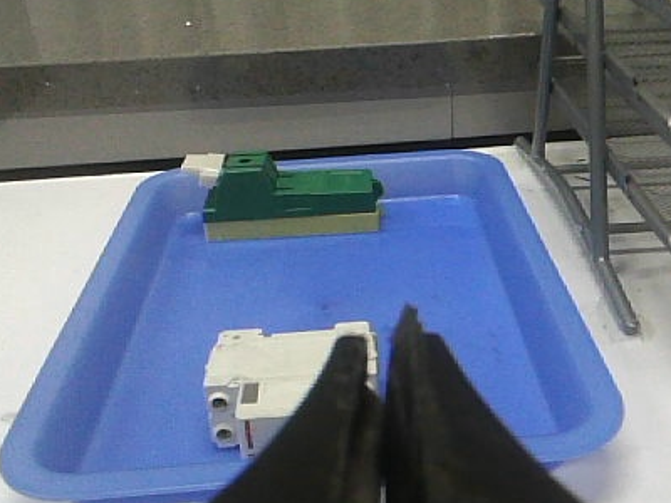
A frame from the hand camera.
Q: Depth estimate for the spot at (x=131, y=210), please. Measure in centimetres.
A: 55.1
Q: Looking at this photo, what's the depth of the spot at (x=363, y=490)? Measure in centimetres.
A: 8.7
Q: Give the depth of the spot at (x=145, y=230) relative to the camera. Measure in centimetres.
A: 54.2
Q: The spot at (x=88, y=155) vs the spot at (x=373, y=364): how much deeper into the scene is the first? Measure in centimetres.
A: 28.8
